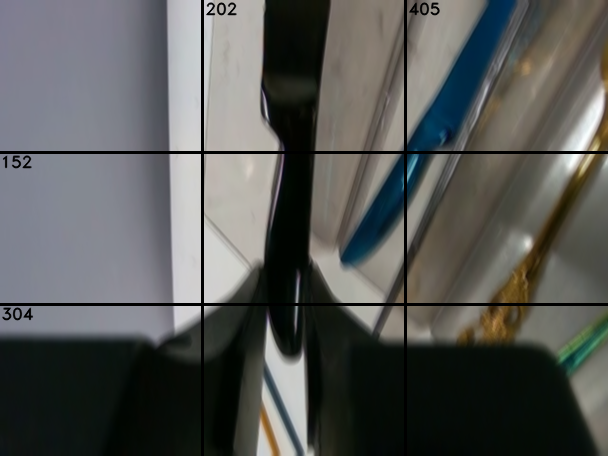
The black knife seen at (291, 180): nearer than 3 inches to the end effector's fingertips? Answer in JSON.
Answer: {"value": true}
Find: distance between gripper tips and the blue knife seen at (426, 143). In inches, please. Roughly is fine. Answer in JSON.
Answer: {"value_in": 4}
